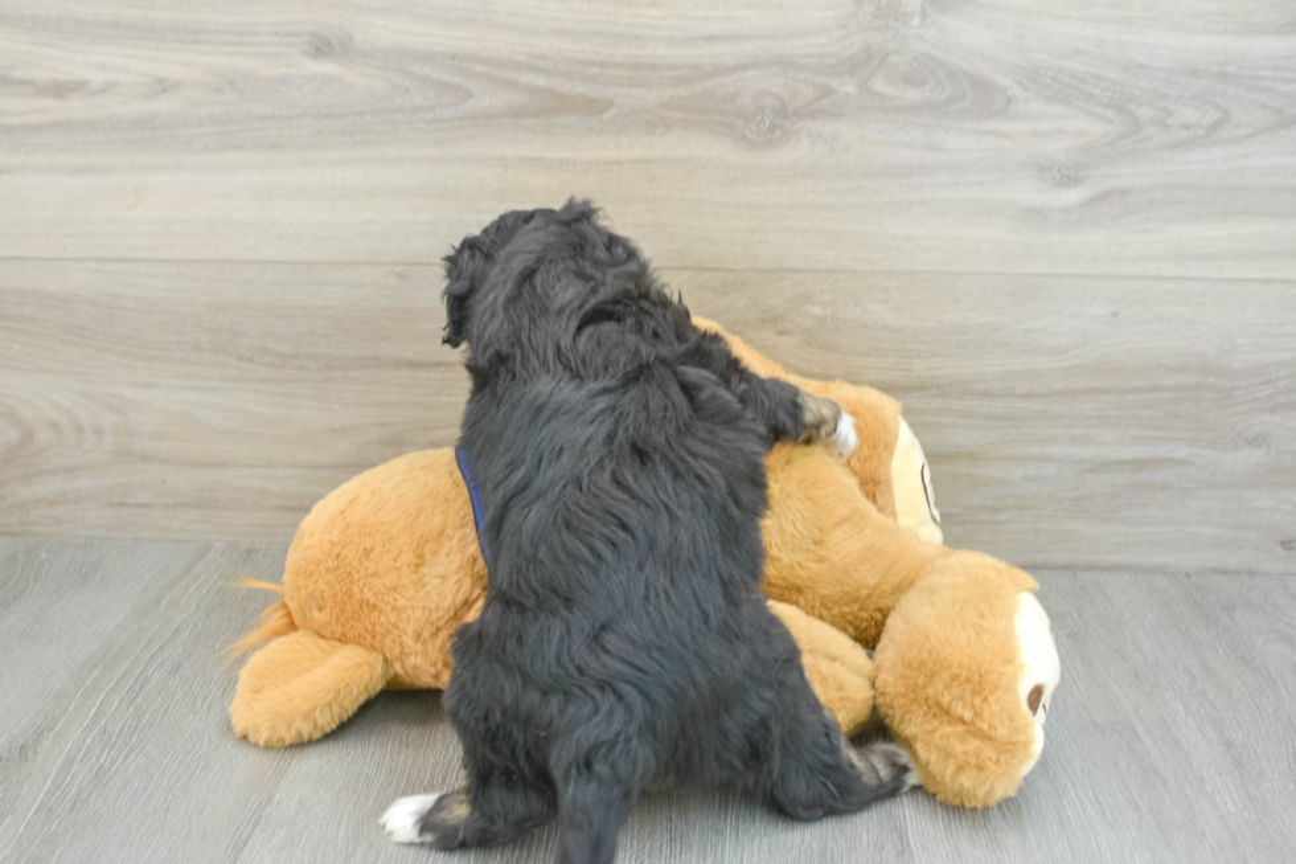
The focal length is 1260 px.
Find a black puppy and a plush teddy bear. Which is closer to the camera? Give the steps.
Black puppy: at (620, 557), depth ≈ 61.4 cm
Plush teddy bear: at (812, 578), depth ≈ 73.7 cm
Compare the depths: 61.4 < 73.7
Closer to the camera: black puppy
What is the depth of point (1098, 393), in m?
0.860
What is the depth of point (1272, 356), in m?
0.844
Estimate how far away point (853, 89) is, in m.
0.799
